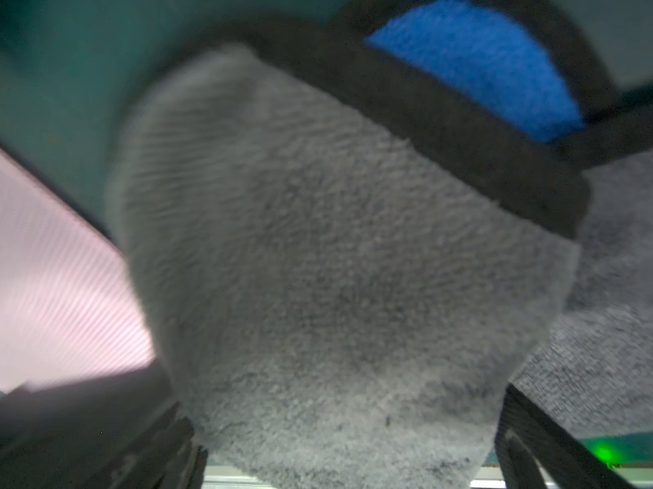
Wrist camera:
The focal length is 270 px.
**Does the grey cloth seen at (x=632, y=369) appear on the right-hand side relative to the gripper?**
Yep.

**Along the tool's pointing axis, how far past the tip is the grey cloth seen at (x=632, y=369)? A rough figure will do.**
0.02m.

